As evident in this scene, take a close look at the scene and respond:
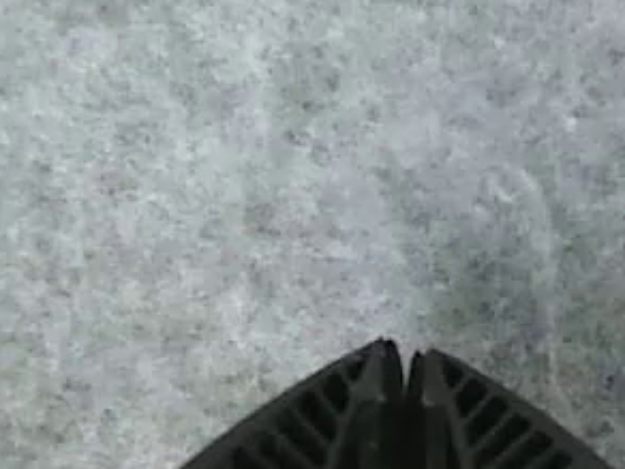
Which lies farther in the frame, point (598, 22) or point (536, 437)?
point (598, 22)

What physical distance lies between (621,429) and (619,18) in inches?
2.37

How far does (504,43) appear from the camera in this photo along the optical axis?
0.14 metres

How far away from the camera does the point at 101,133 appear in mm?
156

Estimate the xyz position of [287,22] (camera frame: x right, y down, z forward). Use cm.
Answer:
(-0.4, -3.3, 15.1)

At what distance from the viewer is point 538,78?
14.0 centimetres

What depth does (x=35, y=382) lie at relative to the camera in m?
0.15

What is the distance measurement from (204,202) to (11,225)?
1.17 inches

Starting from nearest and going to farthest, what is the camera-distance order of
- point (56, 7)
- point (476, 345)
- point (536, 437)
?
point (536, 437) → point (476, 345) → point (56, 7)

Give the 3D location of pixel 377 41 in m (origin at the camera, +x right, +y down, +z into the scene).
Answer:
(0.010, -0.029, 0.147)

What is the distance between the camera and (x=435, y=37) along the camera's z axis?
0.14 metres

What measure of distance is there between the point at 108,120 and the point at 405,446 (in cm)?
7.0

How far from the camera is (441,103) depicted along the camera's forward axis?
0.469 ft

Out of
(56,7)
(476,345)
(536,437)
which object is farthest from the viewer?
(56,7)

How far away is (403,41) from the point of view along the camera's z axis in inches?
5.74

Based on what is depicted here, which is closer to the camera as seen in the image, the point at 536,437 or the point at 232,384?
the point at 536,437

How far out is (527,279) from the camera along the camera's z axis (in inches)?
5.39

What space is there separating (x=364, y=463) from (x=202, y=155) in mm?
58

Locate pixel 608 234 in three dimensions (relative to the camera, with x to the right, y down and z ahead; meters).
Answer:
(0.042, 0.000, 0.135)

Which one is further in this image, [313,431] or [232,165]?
[232,165]

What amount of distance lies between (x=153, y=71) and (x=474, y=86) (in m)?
0.05

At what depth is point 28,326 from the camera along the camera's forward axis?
15.4cm

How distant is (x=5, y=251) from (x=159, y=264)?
0.078ft
